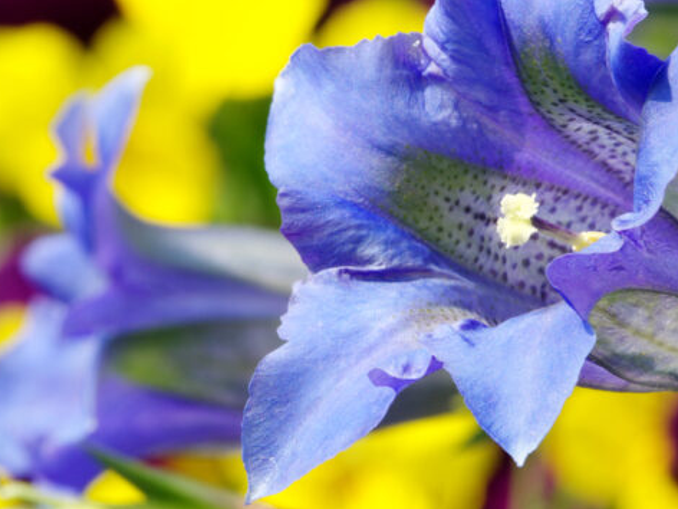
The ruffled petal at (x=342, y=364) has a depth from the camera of 200 millimetres.
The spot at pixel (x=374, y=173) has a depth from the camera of 212 millimetres.
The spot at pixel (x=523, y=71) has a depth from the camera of 212 millimetres.
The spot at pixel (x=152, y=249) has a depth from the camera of 265 millimetres.
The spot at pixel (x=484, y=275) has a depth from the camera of 219 millimetres.
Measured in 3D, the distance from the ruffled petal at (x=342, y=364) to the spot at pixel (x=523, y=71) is 29 millimetres.
